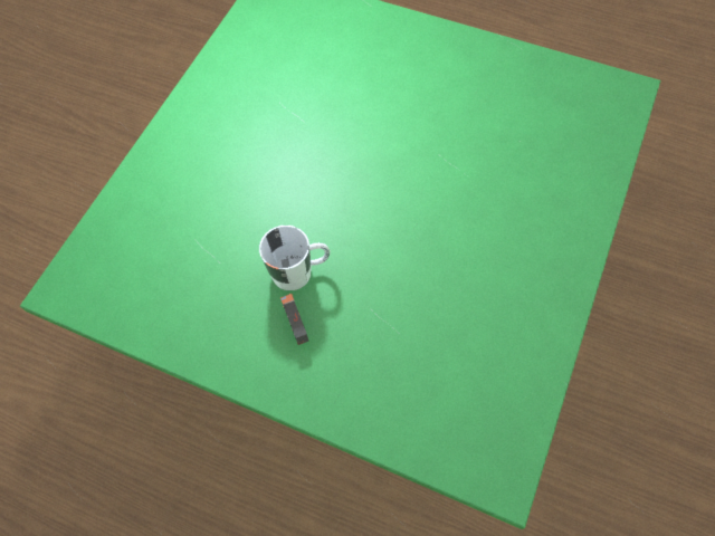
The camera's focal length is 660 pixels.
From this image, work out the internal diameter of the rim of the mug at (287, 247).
3 in
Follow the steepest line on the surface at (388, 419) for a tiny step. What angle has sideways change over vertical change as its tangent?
90°
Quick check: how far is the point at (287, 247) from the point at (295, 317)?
6 in
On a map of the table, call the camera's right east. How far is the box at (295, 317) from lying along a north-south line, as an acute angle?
18°
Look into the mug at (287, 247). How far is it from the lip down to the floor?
4 in
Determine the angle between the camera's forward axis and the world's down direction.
27°
